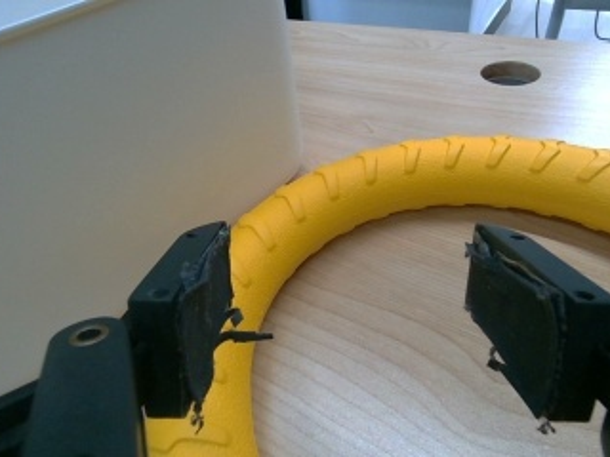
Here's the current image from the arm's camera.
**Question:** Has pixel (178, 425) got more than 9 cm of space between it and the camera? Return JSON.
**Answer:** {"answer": true}

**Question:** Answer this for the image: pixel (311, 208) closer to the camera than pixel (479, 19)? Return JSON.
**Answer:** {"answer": true}

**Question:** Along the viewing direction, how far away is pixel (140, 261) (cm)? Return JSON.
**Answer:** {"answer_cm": 21.3}

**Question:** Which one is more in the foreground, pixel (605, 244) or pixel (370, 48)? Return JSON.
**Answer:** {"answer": "pixel (605, 244)"}

